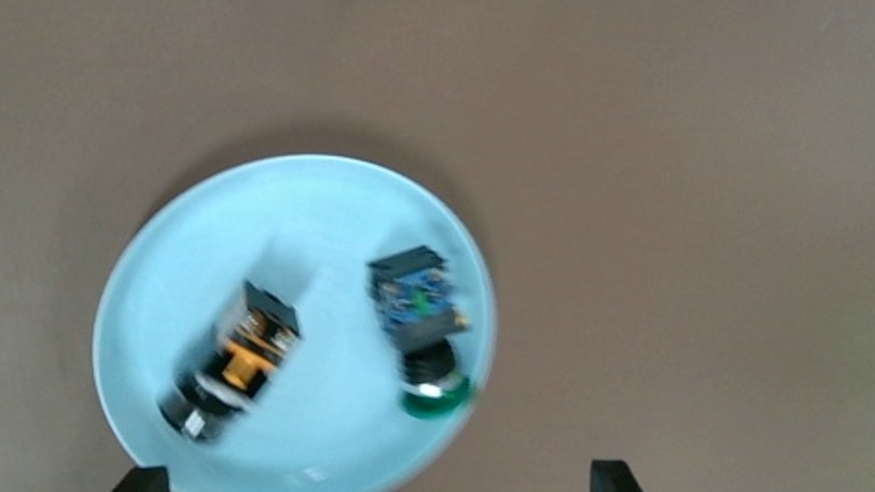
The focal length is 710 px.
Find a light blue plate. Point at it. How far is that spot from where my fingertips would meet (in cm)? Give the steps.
Where the fingertips would meet: pixel (384, 477), depth ≈ 16.4 cm
Light blue plate: pixel (296, 226), depth ≈ 33.2 cm
Ahead = object depth − fingertip depth = 33.2 − 16.4 = 16.8 cm
Right of the fingertips ≈ -5.2 cm
Down from the fingertips ≈ -5.4 cm
Distance = √(ahead² + right² + down²) = √(16.8² + (-5.2)² + (-5.4)²) = 18.4 cm
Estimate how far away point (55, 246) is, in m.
0.306
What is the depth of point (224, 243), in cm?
32.3
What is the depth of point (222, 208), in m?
0.318
